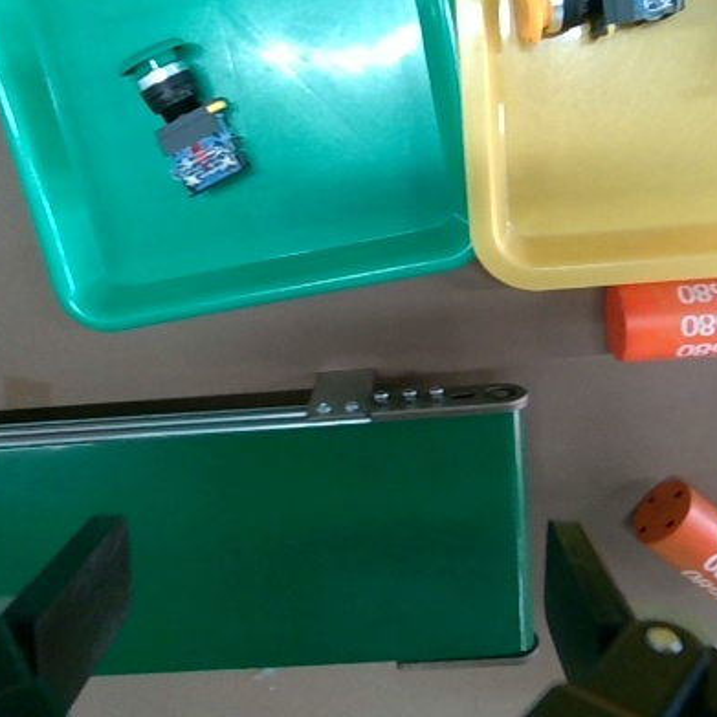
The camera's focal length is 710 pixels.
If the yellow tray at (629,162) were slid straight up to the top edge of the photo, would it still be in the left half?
no

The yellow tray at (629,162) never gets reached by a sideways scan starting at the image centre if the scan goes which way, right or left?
left

